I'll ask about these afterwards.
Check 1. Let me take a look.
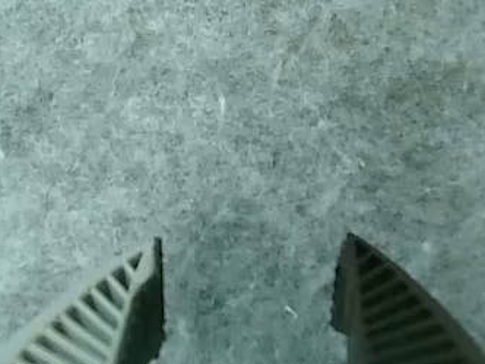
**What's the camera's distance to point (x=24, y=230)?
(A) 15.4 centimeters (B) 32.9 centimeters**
A

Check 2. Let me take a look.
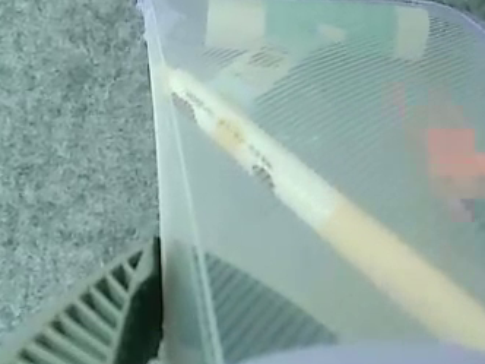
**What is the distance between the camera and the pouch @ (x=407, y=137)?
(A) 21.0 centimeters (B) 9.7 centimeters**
A

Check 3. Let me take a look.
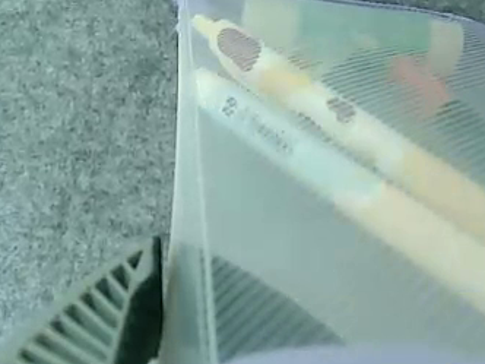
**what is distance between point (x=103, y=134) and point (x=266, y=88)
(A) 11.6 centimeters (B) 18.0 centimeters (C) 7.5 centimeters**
C

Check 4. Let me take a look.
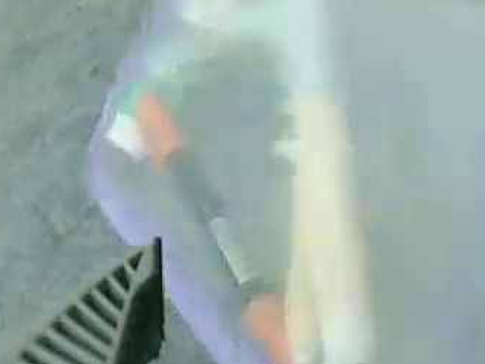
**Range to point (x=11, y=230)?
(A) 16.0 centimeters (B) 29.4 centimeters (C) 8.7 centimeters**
B

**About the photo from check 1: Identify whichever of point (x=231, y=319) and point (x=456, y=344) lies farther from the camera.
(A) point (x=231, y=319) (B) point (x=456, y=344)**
A

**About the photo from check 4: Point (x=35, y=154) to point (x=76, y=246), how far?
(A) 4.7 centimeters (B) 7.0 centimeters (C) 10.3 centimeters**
A

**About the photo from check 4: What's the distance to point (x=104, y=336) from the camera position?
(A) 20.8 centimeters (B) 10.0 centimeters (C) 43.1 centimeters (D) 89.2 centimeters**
B

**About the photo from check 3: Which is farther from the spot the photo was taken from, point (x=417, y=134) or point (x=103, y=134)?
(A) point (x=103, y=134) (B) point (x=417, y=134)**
A

